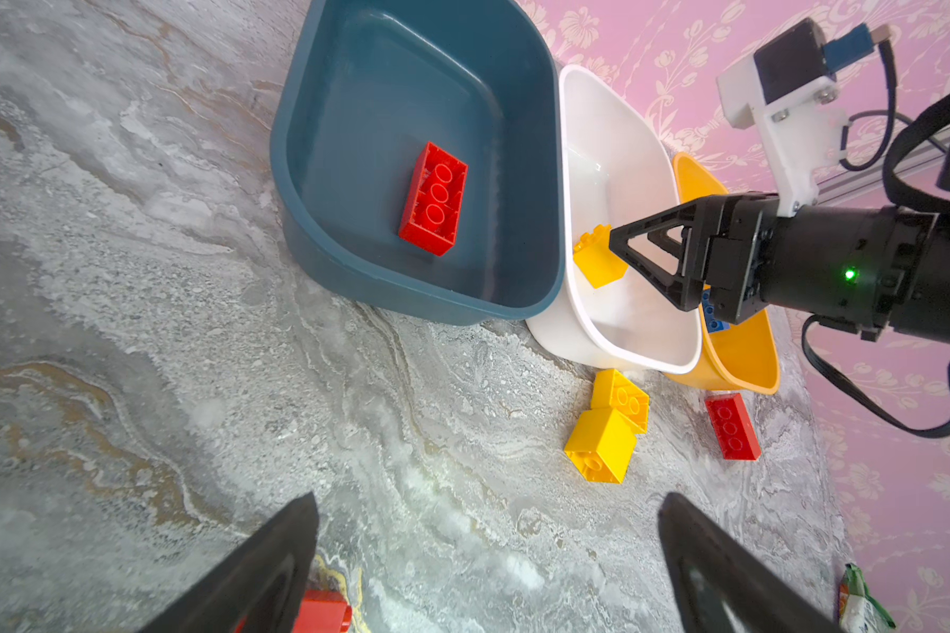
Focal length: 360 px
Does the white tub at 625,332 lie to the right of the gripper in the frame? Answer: yes
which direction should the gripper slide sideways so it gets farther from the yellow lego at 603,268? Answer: left
